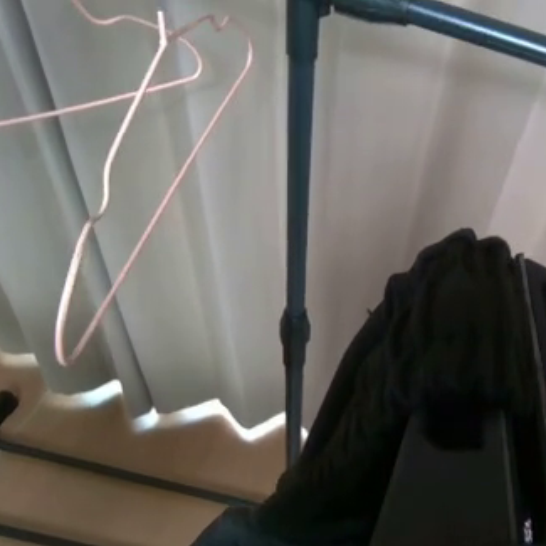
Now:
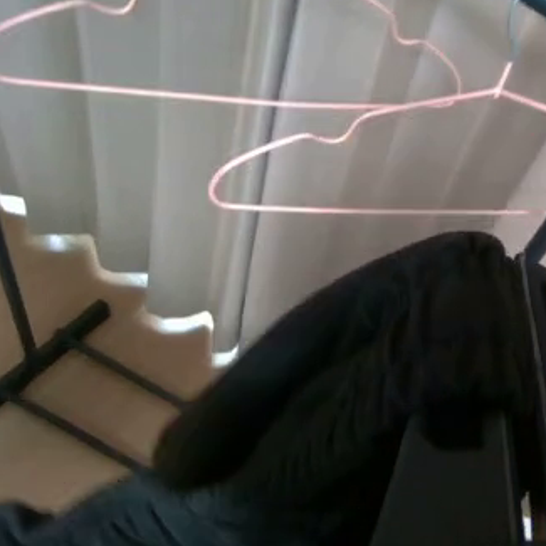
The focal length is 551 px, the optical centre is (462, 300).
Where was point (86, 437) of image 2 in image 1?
[13, 533]
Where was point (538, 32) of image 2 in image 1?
out of view
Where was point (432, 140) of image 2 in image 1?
[239, 134]
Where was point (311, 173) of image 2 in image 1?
[145, 203]
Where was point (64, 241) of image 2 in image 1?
out of view
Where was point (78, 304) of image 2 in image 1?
out of view
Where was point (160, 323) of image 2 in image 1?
[75, 399]
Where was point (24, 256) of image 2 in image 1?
out of view
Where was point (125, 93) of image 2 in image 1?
out of view
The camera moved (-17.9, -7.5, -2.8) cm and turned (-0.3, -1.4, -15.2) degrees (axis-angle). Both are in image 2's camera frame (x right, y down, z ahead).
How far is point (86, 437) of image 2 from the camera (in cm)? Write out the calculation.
Same point in image 1: (13, 533)
Lens distortion: too large to triangulate
Depth ≈ 116.0 cm
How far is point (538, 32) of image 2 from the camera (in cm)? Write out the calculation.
Same point in image 1: out of view, so can't triangulate
Depth ≈ 65.3 cm
